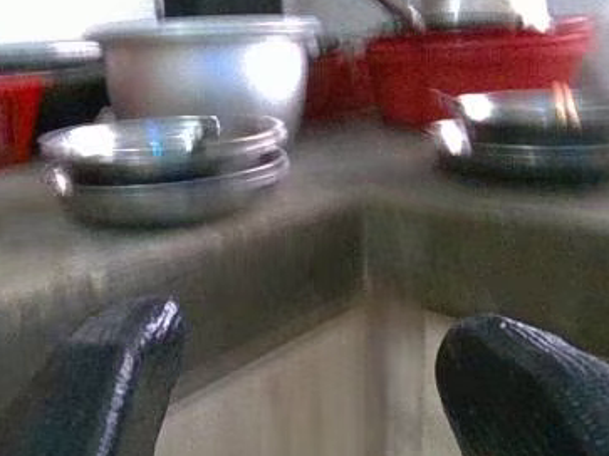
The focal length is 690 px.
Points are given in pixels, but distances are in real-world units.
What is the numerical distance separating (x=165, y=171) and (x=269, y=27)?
28.5 cm

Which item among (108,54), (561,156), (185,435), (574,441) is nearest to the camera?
(574,441)

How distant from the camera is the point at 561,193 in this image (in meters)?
0.459

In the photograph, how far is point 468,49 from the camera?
746 millimetres

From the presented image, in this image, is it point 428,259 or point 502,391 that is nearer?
point 502,391

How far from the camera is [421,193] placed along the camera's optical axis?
0.482 m

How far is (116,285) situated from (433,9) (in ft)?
1.835

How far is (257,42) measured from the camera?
624mm

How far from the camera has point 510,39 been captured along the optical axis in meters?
0.739

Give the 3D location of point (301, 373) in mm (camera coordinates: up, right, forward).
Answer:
(-102, -3, 467)

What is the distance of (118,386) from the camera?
69mm

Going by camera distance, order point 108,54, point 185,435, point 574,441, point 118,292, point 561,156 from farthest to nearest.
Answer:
1. point 108,54
2. point 561,156
3. point 185,435
4. point 118,292
5. point 574,441

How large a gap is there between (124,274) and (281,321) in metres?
0.133

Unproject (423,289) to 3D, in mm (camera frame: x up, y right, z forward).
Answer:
(-44, 83, 481)

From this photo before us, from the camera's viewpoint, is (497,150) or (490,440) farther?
(497,150)

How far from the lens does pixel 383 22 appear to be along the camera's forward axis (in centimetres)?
112.7

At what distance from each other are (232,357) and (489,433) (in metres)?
0.338

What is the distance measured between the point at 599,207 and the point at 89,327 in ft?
1.302

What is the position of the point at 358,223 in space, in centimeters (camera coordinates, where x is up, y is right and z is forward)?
(0.2, 3.8, 49.4)

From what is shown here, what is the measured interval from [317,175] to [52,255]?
0.257 metres

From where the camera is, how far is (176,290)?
14.47 inches

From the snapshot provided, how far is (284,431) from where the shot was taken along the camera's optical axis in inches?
18.27
